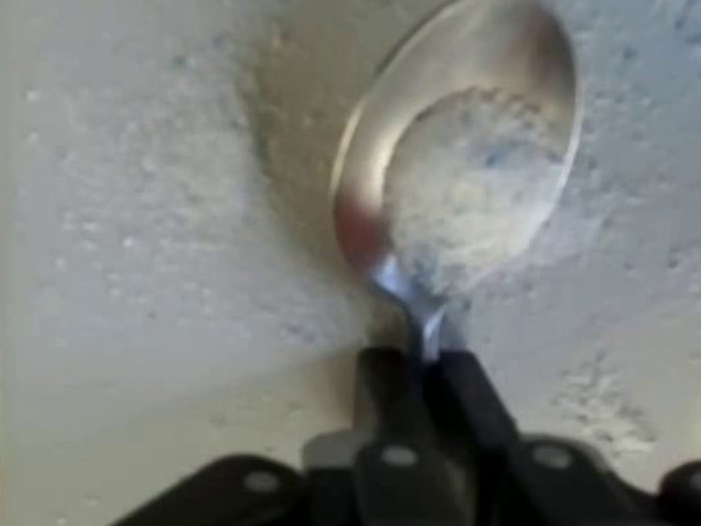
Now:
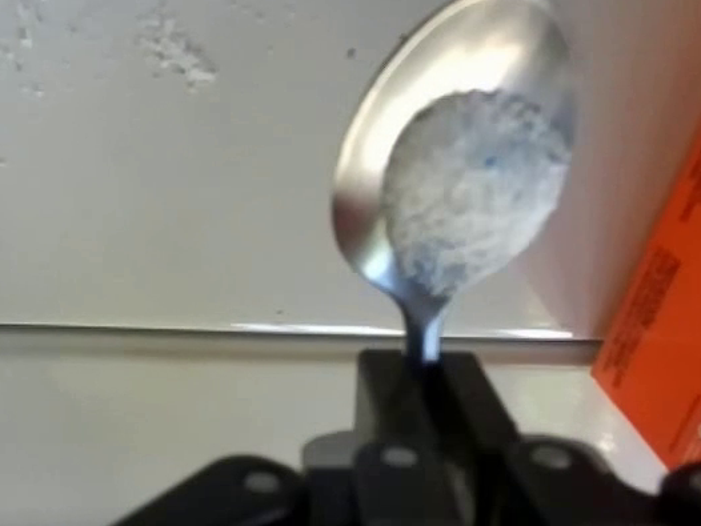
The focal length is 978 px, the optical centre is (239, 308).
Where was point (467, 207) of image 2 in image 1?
moved
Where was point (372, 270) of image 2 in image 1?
moved
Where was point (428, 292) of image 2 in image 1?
moved
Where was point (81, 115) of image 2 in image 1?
hidden
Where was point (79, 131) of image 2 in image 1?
hidden
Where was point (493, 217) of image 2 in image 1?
moved
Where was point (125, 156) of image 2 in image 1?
out of view
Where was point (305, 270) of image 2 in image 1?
out of view
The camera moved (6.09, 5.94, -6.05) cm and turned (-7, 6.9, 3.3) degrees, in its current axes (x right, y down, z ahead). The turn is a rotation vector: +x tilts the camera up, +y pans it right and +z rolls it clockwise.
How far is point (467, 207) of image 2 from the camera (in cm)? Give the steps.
Same point in image 1: it moved, so can't triangulate
Depth by eye ≈ 14.9 cm
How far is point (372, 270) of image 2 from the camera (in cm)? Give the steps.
Same point in image 1: it moved, so can't triangulate
Depth by eye ≈ 15.6 cm
